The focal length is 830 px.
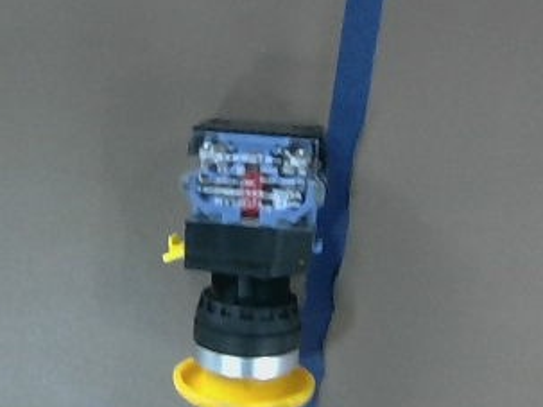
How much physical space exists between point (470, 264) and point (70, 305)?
117mm

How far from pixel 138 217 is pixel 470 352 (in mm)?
102

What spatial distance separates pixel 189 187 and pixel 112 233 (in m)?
0.045

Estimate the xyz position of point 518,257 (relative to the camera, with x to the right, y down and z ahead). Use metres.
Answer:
(0.068, 0.015, 0.234)

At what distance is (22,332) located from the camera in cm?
25.5

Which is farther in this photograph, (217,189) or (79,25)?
(79,25)

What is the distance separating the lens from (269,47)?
227 mm

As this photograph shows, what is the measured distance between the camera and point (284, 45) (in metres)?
0.226

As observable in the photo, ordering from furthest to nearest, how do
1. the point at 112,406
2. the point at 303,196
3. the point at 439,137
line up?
1. the point at 112,406
2. the point at 439,137
3. the point at 303,196

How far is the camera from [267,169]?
8.11 inches

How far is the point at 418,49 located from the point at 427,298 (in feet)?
0.230

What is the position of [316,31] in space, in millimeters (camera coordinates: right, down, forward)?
(12, -47, 224)

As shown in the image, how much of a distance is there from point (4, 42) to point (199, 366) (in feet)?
0.351

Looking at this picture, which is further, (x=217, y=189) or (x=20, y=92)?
(x=20, y=92)

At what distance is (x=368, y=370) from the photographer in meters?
0.247

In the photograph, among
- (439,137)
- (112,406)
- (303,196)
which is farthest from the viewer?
(112,406)

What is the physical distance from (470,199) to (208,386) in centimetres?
8.7

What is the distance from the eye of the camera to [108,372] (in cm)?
25.5

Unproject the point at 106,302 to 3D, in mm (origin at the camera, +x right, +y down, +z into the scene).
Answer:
(-49, 29, 250)

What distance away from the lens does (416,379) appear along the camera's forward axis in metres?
0.246

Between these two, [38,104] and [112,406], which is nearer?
[38,104]

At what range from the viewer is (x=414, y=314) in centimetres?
24.1

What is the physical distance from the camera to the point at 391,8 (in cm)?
22.1
